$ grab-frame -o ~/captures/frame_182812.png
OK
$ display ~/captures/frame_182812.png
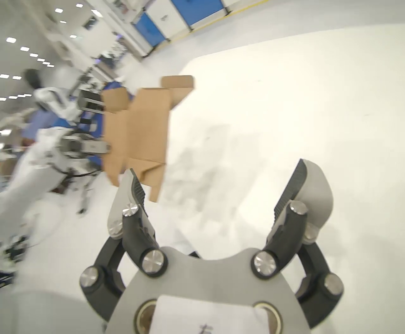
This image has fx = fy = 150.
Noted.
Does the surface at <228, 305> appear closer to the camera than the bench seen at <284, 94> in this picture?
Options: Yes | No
Yes

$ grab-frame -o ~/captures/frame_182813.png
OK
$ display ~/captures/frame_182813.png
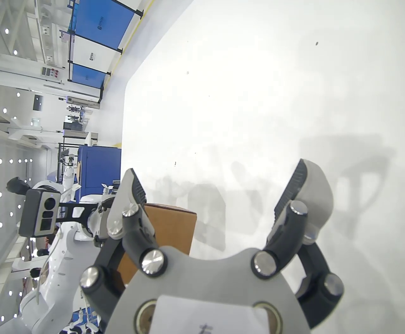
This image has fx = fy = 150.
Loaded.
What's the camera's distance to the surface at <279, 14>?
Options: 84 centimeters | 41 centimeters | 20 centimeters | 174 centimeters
20 centimeters

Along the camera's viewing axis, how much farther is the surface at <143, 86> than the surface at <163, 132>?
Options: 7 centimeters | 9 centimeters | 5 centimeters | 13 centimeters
13 centimeters

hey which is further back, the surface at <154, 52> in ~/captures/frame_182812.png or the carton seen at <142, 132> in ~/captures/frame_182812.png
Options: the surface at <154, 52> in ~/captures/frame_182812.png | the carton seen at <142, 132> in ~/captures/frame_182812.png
the surface at <154, 52> in ~/captures/frame_182812.png

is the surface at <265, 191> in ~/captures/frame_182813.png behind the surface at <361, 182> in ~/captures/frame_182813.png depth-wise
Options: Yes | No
Yes

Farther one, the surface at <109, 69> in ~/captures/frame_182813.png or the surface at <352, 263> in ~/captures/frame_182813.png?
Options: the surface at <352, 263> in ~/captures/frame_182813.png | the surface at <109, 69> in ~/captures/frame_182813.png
the surface at <109, 69> in ~/captures/frame_182813.png

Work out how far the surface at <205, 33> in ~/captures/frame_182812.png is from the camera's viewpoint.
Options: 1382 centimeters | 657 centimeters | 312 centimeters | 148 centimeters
312 centimeters

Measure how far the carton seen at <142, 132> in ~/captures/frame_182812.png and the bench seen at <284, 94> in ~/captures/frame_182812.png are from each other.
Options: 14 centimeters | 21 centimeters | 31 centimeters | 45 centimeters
31 centimeters

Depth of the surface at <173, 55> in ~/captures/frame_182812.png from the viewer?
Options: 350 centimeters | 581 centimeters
350 centimeters

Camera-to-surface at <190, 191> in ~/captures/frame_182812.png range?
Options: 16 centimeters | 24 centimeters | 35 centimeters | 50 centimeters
35 centimeters

